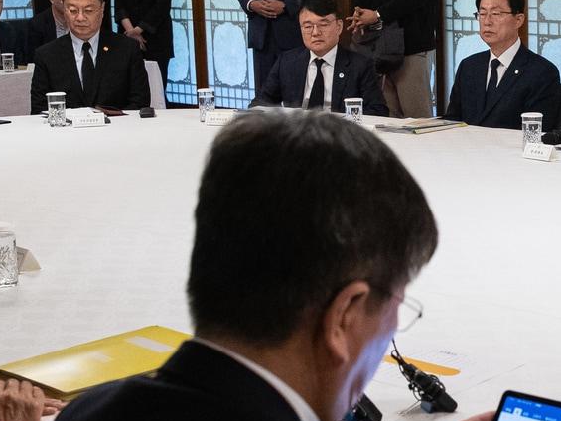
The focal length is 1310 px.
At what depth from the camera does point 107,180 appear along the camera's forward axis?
14.1ft

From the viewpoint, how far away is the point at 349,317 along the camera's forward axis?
1.15 meters

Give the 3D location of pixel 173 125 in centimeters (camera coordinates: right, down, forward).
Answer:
(-45, -36, 566)

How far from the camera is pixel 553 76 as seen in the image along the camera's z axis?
216 inches

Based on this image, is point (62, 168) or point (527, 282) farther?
point (62, 168)

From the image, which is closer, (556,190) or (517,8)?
(556,190)

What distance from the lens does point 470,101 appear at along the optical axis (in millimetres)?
5695

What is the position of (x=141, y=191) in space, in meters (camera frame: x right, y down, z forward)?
(-0.43, -0.06, 4.09)

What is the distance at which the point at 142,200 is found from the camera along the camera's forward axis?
3.93m

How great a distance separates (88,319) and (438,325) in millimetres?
699

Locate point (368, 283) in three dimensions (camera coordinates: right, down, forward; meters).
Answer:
(0.08, 0.06, 1.15)

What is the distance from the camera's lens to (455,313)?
2592 mm

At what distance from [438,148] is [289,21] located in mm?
3735

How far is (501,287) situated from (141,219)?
1198 millimetres

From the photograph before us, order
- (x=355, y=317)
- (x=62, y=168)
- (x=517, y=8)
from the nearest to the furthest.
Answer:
(x=355, y=317), (x=62, y=168), (x=517, y=8)

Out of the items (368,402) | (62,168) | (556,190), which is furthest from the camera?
(62,168)

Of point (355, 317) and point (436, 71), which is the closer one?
point (355, 317)

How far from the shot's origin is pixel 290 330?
115 centimetres

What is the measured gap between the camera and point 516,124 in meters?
5.55

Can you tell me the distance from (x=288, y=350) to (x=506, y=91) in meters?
4.52

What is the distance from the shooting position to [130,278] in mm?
2968

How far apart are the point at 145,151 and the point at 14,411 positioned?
2.95 metres

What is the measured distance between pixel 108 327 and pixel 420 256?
1467mm
